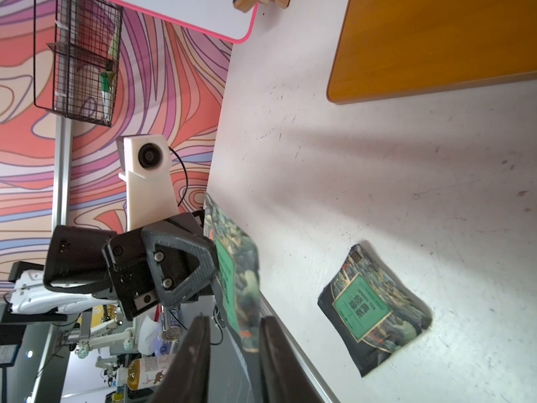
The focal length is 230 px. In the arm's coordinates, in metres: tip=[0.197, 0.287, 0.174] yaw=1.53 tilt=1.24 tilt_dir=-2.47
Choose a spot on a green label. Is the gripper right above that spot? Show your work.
Green label: pixel (362, 309)
Going straight down, the gripper lands at: (435, 313)
Offset right in the picture ~ -0.056 m
Offset up in the picture ~ -0.002 m
Picture right, in the arm's axes = (cos(yaw), sin(yaw)) = (cos(1.53), sin(1.53)) = (0.041, 0.999)
Picture up, in the arm's axes = (-sin(yaw), cos(yaw)) = (-0.999, 0.041)
Move = offset right * picture right + offset up * picture up = -0.056 * (0.041, 0.999) + (-0.002) * (-0.999, 0.041) = (0.000, -0.056) m
New position = tip + move = (0.197, 0.287) + (0.000, -0.056) = (0.197, 0.231) m
Length of the move = sqrt(0.000**2 + (-0.056)**2) = 0.056 m
Lined up (within 0.02 m)? 0.056 >= 0.02, so no
